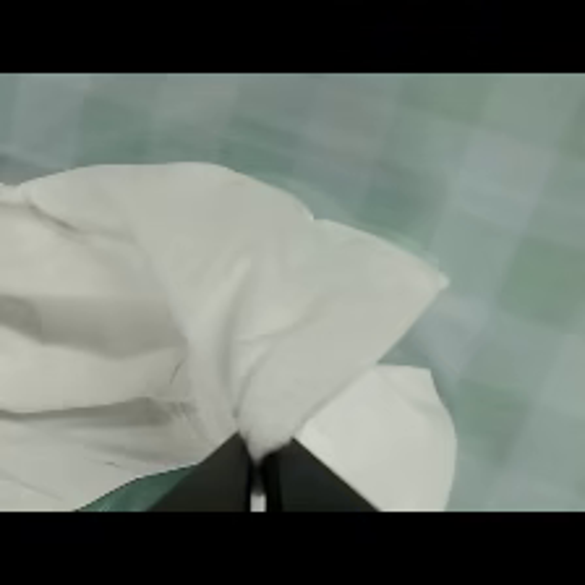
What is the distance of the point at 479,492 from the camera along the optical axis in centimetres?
33.4

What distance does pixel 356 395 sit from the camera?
315 millimetres

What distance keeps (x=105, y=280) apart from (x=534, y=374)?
0.231m

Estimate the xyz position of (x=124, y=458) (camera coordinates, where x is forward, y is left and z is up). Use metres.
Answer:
(0.336, 0.073, -0.075)

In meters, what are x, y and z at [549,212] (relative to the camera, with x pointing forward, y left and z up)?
(0.293, -0.144, 0.055)

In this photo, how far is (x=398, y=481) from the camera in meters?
0.325

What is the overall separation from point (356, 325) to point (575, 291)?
109 mm

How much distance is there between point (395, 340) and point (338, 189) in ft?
0.278

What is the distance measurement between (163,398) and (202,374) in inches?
1.15

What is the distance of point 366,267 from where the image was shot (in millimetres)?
311

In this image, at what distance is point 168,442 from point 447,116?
0.222 meters

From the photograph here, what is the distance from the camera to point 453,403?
12.79 inches

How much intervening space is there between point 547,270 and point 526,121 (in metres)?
0.073

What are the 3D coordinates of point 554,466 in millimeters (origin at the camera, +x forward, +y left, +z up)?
(322, -161, -75)

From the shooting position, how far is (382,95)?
0.297m

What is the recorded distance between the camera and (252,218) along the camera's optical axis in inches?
12.39

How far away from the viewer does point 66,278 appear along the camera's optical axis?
32.4 cm

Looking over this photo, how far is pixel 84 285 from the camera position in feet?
1.059
